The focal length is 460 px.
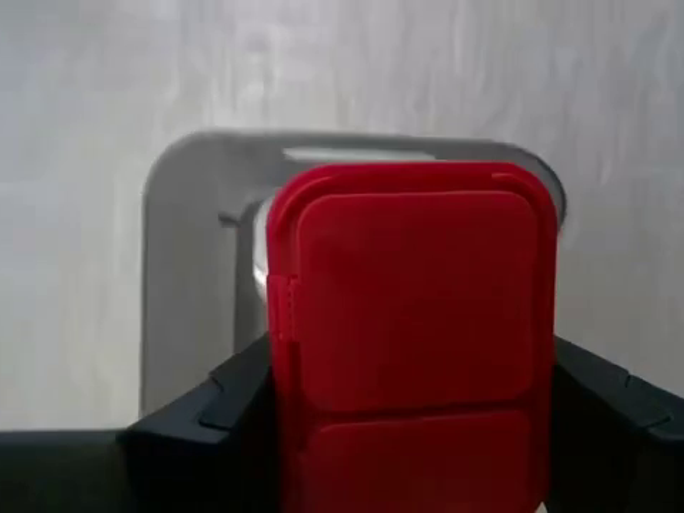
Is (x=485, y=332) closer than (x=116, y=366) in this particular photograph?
Yes

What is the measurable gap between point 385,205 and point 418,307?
0.64 inches

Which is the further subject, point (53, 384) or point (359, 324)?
point (53, 384)

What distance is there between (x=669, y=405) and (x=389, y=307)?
4.2cm

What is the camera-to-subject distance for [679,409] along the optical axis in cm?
6.1

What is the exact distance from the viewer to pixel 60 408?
0.807 feet

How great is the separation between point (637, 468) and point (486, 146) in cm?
20.0

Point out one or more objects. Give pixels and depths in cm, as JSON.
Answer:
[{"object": "red blocky container", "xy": [413, 308], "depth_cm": 7.0}, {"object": "grey tray", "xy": [184, 271], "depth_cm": 24.1}]

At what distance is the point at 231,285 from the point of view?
0.239 meters

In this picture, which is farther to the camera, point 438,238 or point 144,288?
point 144,288

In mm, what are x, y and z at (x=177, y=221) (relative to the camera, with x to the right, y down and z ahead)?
(-85, -18, 240)

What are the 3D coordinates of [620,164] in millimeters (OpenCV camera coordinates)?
(145, -48, 233)

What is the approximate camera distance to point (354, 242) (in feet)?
0.226

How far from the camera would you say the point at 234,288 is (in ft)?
0.784

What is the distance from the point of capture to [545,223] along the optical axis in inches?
2.77

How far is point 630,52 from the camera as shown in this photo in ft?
0.758

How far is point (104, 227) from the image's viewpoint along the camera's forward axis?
9.52 inches

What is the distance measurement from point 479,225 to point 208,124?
201 mm
